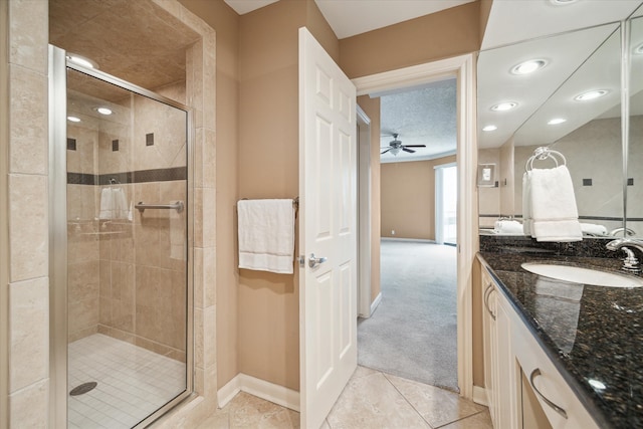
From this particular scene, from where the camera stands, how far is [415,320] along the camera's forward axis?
289cm

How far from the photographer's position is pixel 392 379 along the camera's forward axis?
1896 mm

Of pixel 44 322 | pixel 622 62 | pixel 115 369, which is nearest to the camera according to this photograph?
pixel 44 322

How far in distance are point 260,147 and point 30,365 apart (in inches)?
54.7

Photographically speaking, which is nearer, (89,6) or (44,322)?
(44,322)

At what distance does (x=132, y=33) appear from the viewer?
1544mm

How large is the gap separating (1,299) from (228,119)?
1320mm

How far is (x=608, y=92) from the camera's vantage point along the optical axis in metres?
1.41

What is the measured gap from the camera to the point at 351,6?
1.70 metres

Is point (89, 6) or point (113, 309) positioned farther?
point (113, 309)

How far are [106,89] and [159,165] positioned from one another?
530 millimetres

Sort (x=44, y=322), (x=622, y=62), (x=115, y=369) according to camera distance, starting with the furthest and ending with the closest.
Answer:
(x=115, y=369) > (x=622, y=62) > (x=44, y=322)

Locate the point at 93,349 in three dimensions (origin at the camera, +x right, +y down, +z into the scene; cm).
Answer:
(-148, 88, 170)

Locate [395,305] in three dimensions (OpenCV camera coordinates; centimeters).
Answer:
(95, 117, 335)

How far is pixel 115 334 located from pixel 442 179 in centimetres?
871

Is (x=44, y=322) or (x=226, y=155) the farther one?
(x=226, y=155)

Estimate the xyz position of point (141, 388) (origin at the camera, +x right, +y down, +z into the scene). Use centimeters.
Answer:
(-111, 107, 161)

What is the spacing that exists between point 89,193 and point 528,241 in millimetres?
2926

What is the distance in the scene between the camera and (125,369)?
176 cm

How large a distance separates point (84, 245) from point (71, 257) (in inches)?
8.9

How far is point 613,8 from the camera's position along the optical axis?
1272 mm

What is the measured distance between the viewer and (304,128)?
50.4 inches

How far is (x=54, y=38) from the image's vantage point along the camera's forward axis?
1614mm
